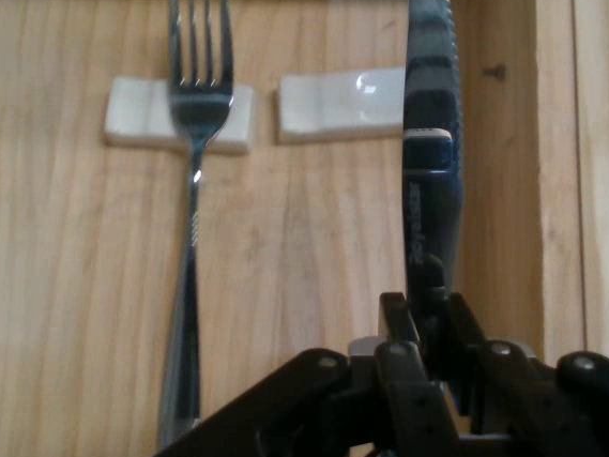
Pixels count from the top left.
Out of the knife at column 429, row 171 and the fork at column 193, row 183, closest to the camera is the knife.
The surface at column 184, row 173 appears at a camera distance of 13 inches.
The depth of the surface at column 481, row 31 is 14 inches.
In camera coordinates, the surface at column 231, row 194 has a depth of 13 inches.
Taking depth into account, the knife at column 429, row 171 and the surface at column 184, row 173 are 8 inches apart.
